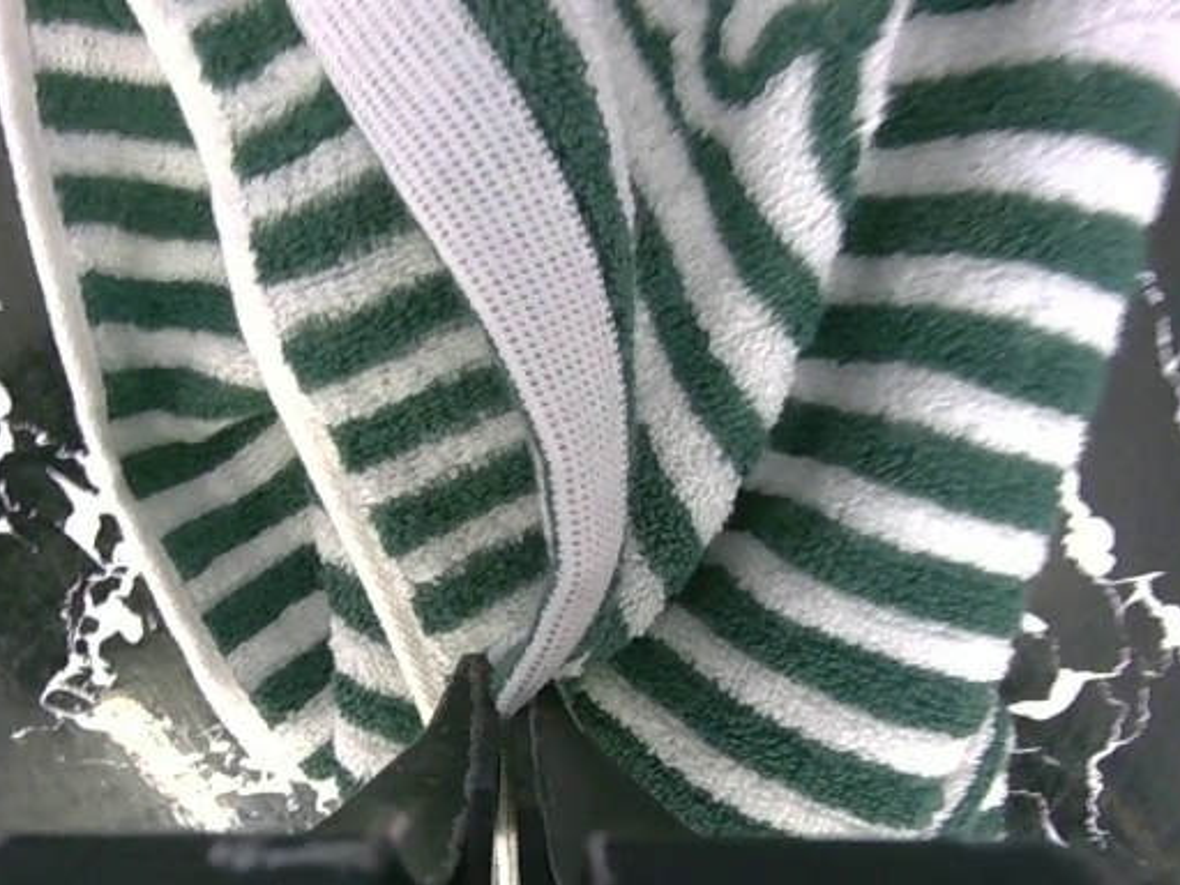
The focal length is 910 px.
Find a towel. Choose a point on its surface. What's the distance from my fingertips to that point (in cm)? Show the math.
Where the fingertips would meet: pixel (505, 680), depth ≈ 14.9 cm
Towel: pixel (535, 286), depth ≈ 10.3 cm
Ahead = object depth - fingertip depth = 10.3 - 14.9 = -4.6 cm
Right of the fingertips ≈ 0.4 cm
Down from the fingertips ≈ -5.1 cm
Straight-line distance = √(ahead² + right² + down²) = √((-4.6)² + 0.4² + (-5.1)²) = 6.9 cm
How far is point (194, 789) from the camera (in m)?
0.212
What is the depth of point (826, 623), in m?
0.130
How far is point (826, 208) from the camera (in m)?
0.119
